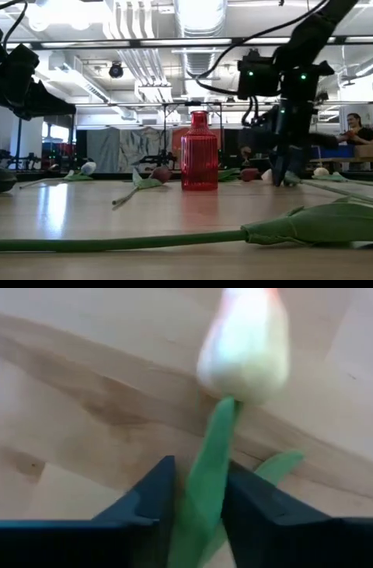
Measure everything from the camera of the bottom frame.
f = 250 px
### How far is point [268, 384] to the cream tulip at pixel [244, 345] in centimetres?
Just about 1.6 centimeters.

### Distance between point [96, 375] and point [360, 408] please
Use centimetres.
My estimate is 11.8 centimeters.

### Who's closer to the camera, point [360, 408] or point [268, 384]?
Should be point [268, 384].

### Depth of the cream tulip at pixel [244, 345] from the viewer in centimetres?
About 8.4 centimeters.

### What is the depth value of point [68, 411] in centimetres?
Estimated at 10.6 centimeters.

